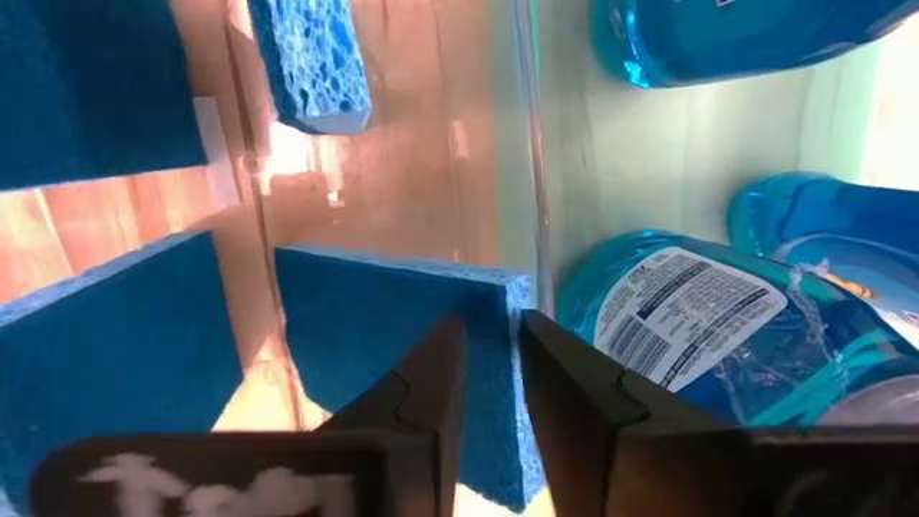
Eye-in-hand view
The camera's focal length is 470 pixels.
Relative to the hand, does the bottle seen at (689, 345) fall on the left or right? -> right
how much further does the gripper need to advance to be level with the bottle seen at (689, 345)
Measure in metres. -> 0.017
